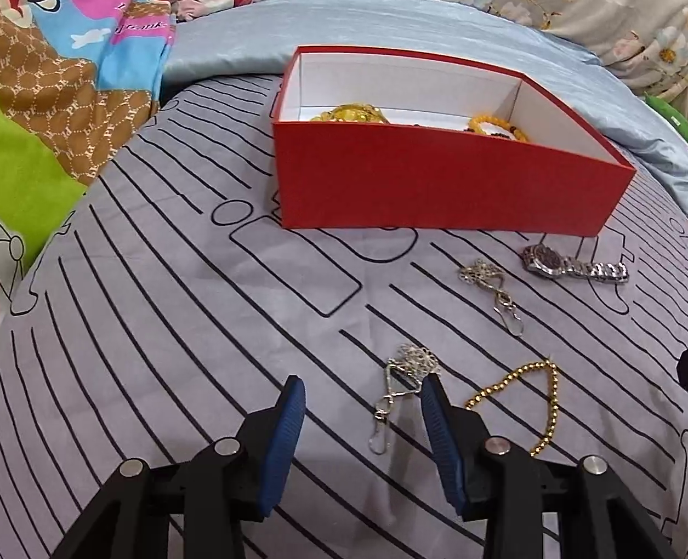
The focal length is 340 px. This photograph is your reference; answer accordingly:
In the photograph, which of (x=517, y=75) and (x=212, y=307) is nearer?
(x=212, y=307)

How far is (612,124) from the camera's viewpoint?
34.7 centimetres

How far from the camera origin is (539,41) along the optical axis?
2.467ft

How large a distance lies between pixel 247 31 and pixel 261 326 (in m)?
0.514

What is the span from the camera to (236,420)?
0.403 feet

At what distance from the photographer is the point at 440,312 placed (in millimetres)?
159

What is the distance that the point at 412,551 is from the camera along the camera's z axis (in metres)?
0.092

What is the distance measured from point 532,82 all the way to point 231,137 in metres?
0.289

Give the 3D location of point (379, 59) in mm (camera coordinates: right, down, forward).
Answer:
(30, -204, 262)

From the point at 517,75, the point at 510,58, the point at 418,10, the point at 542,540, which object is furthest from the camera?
the point at 418,10

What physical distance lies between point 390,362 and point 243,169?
0.168 meters

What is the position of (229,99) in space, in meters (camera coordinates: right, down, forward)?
(-0.124, -0.194, 0.311)

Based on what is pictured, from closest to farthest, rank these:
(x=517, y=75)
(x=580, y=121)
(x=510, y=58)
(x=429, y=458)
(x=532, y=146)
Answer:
1. (x=429, y=458)
2. (x=532, y=146)
3. (x=580, y=121)
4. (x=517, y=75)
5. (x=510, y=58)

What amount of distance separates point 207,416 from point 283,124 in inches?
5.07

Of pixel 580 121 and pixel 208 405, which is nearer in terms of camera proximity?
pixel 208 405

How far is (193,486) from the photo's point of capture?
59 millimetres

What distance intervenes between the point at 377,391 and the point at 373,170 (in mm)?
103

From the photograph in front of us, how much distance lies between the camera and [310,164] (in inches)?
6.09

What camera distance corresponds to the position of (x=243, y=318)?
0.494 ft

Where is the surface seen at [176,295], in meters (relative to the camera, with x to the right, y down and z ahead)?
(-0.085, 0.007, 0.155)

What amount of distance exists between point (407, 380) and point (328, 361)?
0.034 m

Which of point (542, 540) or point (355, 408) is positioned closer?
point (542, 540)

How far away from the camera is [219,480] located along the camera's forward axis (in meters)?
0.062
